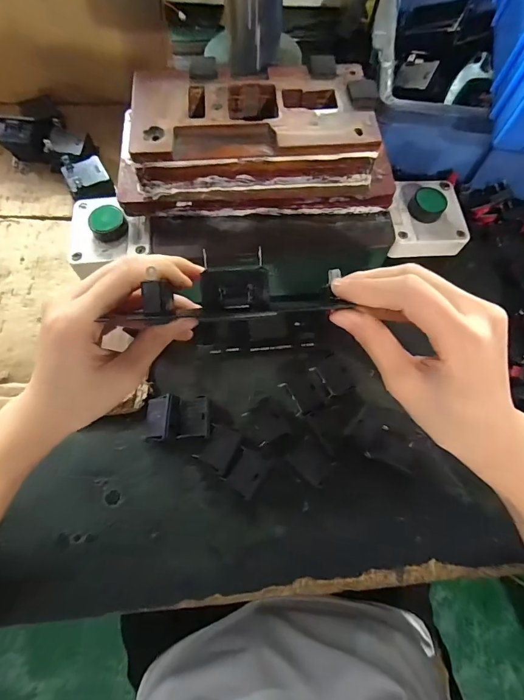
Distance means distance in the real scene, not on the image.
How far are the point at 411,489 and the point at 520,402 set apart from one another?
11.8 cm

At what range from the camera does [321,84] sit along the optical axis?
0.286m

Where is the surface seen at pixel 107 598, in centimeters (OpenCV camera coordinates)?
(-10.7, 17.2, 25.9)

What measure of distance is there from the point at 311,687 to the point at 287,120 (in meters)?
0.460

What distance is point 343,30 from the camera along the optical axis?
416mm

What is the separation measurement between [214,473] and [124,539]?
0.263ft

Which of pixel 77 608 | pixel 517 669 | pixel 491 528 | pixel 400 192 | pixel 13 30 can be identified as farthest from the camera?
pixel 517 669

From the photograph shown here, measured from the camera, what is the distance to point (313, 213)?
305mm

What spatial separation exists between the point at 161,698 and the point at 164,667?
2.4 centimetres

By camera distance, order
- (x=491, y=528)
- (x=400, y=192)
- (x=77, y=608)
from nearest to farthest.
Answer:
(x=77, y=608) < (x=491, y=528) < (x=400, y=192)

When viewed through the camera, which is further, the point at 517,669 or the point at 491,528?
the point at 517,669

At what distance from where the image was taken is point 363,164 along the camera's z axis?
0.907 ft

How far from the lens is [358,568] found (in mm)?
272

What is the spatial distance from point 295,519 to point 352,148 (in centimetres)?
27.5

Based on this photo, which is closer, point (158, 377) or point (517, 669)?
point (158, 377)

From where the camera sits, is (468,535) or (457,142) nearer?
(468,535)

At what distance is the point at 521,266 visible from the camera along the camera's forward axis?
0.366 m

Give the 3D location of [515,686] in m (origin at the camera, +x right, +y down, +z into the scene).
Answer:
(0.555, 0.736, 0.816)

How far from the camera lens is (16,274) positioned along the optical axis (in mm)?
346

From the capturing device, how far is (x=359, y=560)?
0.902ft

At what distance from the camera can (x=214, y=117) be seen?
0.271 metres

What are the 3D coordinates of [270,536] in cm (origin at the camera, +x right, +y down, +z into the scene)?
(0.6, 13.8, 27.6)

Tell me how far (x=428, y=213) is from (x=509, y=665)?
1.053m
